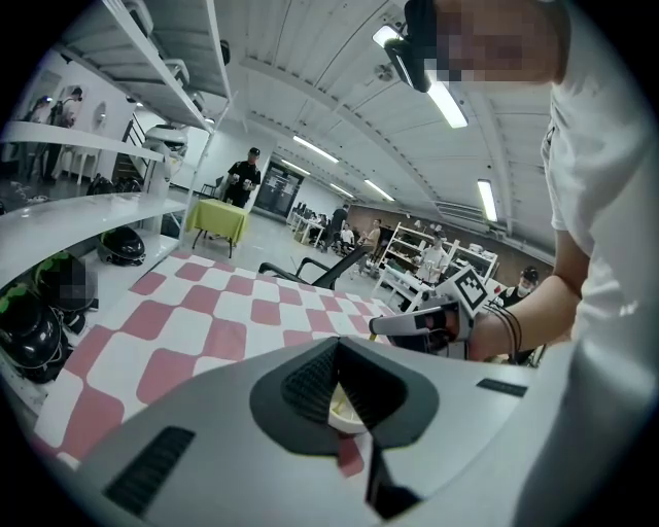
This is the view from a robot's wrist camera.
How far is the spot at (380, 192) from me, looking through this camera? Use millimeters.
Approximately 4723 mm.
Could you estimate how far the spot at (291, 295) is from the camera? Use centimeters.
The camera is 43.3 cm from the spot at (291, 295).
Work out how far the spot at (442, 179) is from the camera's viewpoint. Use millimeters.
Its depth is about 2670 mm.
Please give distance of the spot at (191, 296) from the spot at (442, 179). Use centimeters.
Close to 402.0 cm.
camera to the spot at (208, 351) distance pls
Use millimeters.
Roughly 174 mm.
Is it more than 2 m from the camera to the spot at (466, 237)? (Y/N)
Y.
